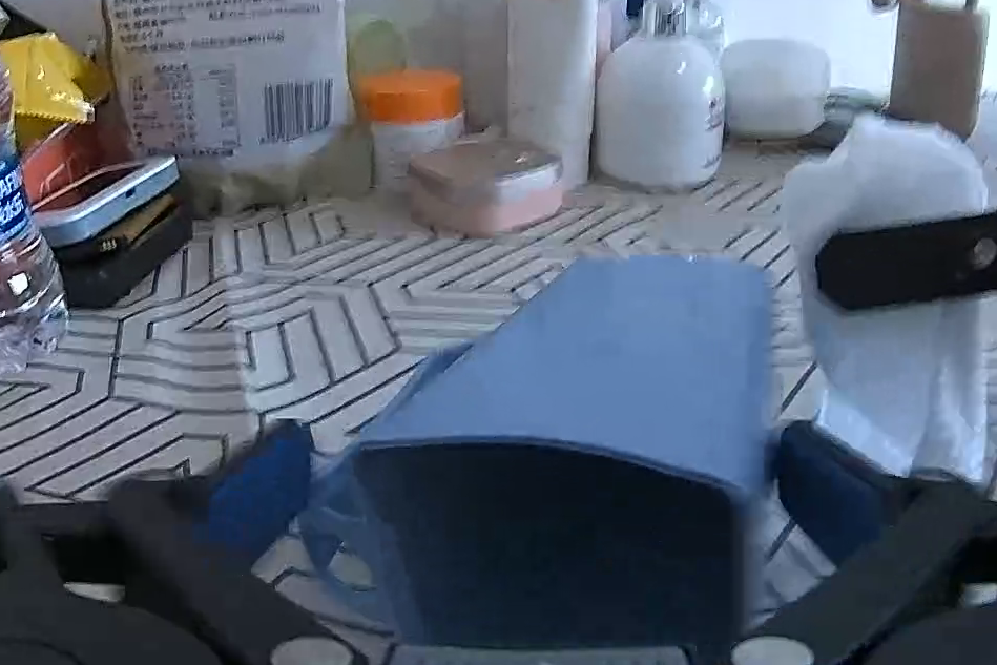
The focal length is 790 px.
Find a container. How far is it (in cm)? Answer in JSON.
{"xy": [414, 109], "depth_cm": 42.6}
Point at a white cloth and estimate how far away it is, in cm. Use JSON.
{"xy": [905, 370], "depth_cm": 16.5}
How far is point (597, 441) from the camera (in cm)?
11.1
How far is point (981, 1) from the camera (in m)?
0.714
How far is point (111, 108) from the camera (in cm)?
39.3
